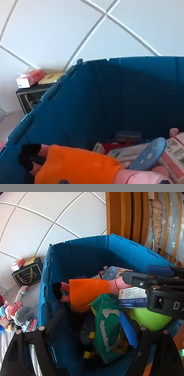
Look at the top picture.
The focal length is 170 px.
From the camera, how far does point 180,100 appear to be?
1.589ft

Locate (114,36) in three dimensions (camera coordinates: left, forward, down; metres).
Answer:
(-0.086, 0.715, -0.243)

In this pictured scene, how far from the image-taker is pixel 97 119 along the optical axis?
532 mm

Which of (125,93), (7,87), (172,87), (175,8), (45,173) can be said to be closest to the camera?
(45,173)

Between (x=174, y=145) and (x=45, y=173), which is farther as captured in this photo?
(x=174, y=145)

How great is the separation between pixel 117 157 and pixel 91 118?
15.0cm

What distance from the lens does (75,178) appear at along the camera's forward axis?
18.8 centimetres

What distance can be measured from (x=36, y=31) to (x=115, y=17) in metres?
0.368

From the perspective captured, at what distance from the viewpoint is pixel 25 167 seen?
0.719 feet

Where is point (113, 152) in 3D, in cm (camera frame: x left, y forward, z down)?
(-5.2, 40.1, 14.7)

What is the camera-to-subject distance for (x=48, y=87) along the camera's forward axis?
75.2 cm

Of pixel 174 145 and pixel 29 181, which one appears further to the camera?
pixel 174 145

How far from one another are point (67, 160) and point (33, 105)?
653mm

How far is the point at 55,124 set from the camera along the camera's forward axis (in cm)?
31.9

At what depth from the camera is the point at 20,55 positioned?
858 millimetres

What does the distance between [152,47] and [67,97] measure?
0.481m

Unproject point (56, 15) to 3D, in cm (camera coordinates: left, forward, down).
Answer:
(16.7, 72.7, -35.4)

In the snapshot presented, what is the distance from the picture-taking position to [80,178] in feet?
0.615

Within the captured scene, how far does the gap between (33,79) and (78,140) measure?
489 mm

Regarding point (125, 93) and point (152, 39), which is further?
point (152, 39)

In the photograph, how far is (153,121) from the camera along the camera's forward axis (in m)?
0.532

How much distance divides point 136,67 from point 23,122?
13.81 inches

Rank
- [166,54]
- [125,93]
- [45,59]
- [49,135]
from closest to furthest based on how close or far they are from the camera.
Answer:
[49,135], [125,93], [166,54], [45,59]
